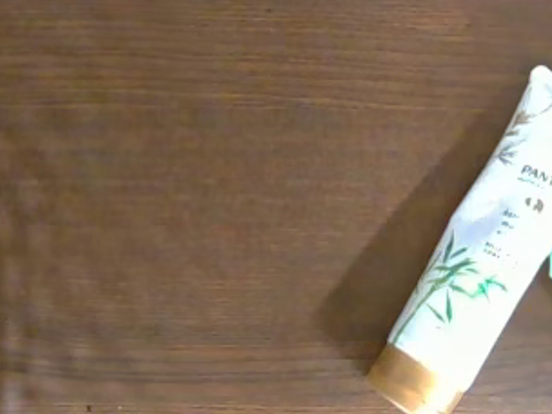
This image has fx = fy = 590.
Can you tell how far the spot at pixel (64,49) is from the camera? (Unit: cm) 35.5 centimeters
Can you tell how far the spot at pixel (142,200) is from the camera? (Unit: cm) 35.3 centimeters
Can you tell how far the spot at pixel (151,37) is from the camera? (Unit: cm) 35.6 centimeters
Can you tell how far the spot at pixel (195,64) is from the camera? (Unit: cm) 35.6 centimeters
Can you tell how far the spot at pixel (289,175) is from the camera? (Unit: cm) 35.5 centimeters
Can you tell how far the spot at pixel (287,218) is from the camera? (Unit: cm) 35.4 centimeters
